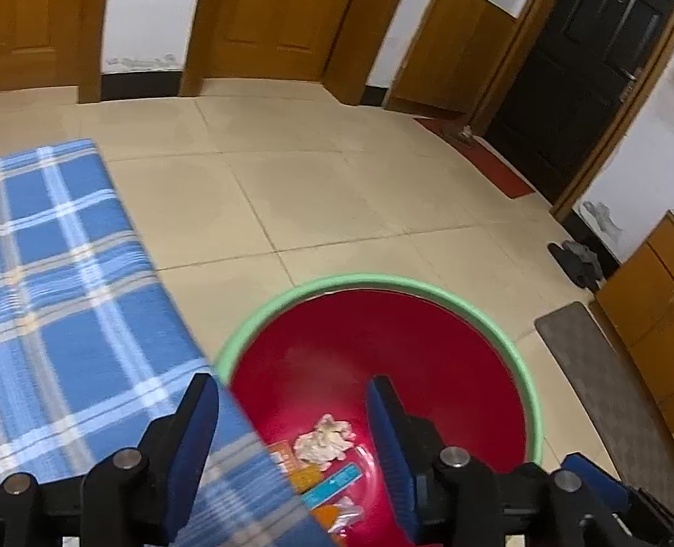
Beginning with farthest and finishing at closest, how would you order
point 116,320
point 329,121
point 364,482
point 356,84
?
1. point 356,84
2. point 329,121
3. point 364,482
4. point 116,320

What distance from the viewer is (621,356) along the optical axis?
4.539ft

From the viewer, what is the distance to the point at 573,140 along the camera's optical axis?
197.7cm

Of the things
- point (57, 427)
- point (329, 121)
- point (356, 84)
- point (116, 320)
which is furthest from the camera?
point (356, 84)

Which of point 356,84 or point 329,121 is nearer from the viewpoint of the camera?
point 329,121

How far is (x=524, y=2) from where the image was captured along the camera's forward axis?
1832mm

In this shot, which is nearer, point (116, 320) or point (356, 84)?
point (116, 320)

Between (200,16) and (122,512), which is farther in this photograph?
(200,16)

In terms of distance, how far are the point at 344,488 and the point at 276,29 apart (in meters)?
1.98

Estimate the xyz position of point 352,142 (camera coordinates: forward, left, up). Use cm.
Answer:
(167.4, -7.8, 58.0)

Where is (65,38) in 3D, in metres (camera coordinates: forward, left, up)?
(1.127, 1.106, 1.014)

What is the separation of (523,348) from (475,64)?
1.82 metres

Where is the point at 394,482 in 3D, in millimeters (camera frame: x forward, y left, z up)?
(83, -15, -49)

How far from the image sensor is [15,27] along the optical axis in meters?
0.96

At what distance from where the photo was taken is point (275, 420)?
1.330ft

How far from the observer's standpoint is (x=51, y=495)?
0.187 ft

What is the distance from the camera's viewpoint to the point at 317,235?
116.9 centimetres

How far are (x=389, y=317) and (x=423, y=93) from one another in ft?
7.22

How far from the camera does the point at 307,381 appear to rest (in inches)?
15.27

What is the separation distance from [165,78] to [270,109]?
19.36 inches

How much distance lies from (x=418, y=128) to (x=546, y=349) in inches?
56.46

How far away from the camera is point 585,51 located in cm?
174.1

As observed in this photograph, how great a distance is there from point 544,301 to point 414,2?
61.15 inches
